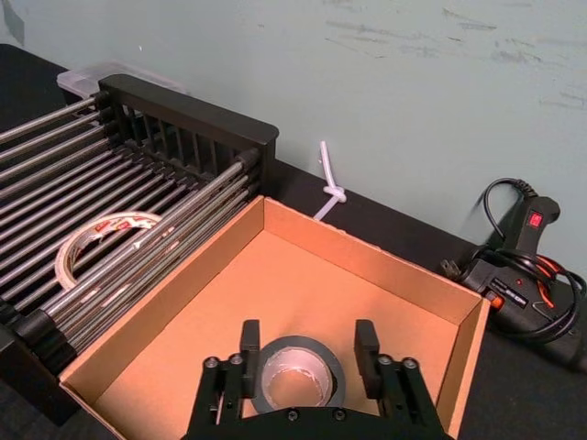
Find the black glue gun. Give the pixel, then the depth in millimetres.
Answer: (523,248), 270 mm
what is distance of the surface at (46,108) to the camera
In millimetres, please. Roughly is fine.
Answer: Approximately 505 mm
